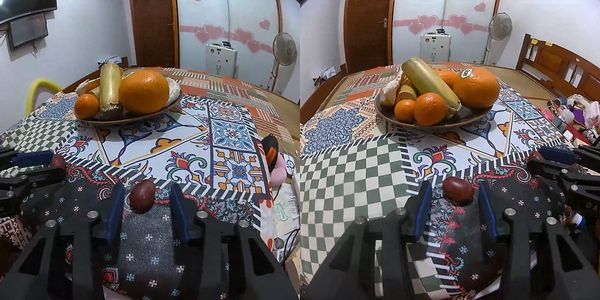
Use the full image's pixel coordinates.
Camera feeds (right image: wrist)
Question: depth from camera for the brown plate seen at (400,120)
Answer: Approx. 15.9 cm

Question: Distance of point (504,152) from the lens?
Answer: Approx. 16.8 cm

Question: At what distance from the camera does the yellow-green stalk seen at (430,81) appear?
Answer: Approx. 16.6 cm

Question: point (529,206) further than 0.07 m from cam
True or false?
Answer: True

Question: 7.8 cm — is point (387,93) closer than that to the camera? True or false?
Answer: False

